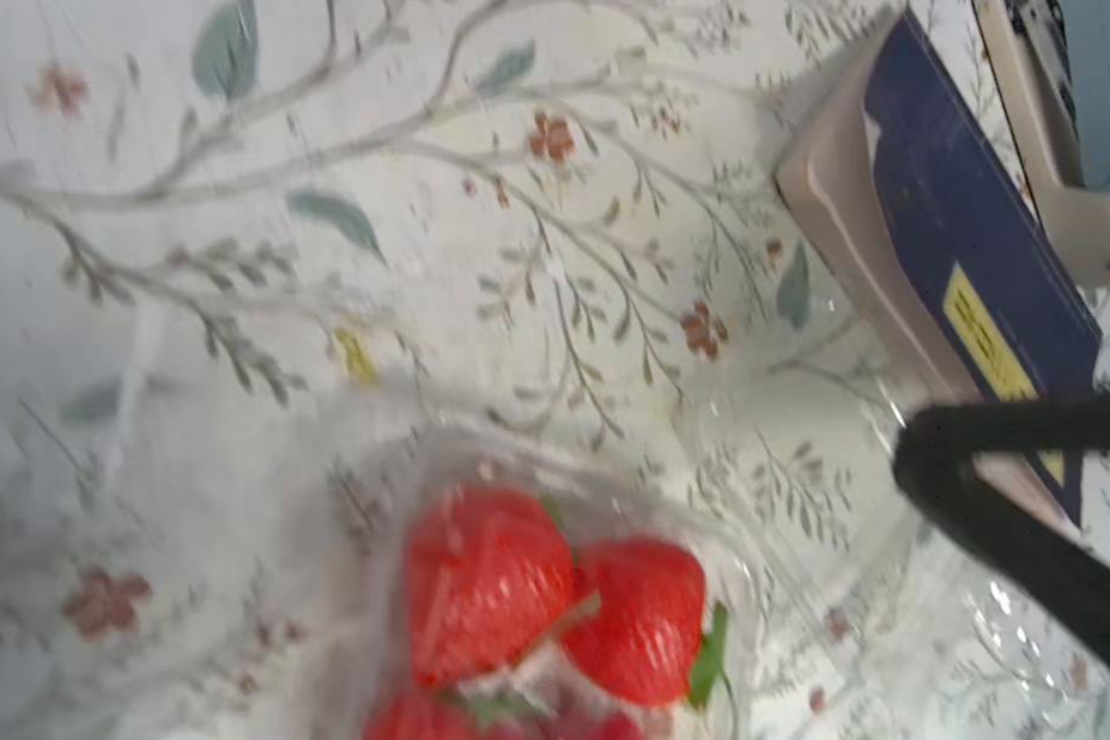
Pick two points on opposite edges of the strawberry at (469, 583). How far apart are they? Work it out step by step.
Actual size ≈ 3.8 cm
Edge pixels: (402, 595), (573, 565)
Apparent size = sqrt((573 - 402)^2 + (595 - 565)^2) = 174 px
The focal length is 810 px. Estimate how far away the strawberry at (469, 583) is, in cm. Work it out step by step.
Depth = focal length * actual size / apparent size = 810 * 3.8 / 174 = 17.7 cm
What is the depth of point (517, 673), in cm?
18.2
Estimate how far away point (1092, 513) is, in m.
0.380
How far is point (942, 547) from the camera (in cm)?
31.4
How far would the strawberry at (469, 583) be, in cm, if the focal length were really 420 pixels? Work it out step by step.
Depth = focal length * actual size / apparent size = 420 * 3.8 / 174 = 9.2 cm
